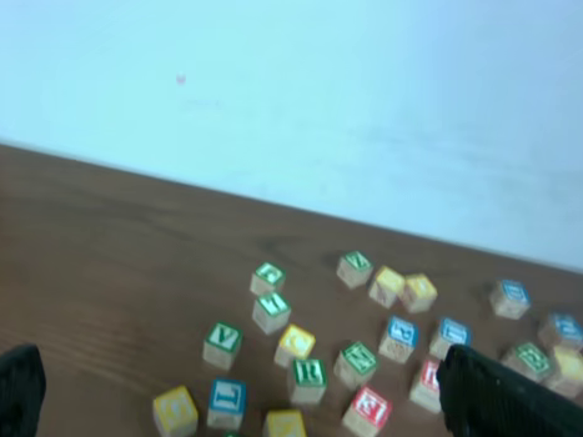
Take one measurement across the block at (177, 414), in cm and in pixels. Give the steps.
Actual size ≈ 3.3 cm
Endpoints: (156, 423), (194, 407)
Apparent size = sqrt((194 - 156)^2 + (423 - 407)^2) = 41 px
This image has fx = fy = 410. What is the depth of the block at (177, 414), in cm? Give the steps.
Distance = focal length * actual size / apparent size = 410 * 3.3 / 41 = 33.0 cm
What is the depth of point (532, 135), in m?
0.506
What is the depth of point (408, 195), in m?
0.593
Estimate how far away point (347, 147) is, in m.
0.569
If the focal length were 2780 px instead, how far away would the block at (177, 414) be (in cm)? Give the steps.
Distance = focal length * actual size / apparent size = 2780 * 3.3 / 41 = 223.8 cm
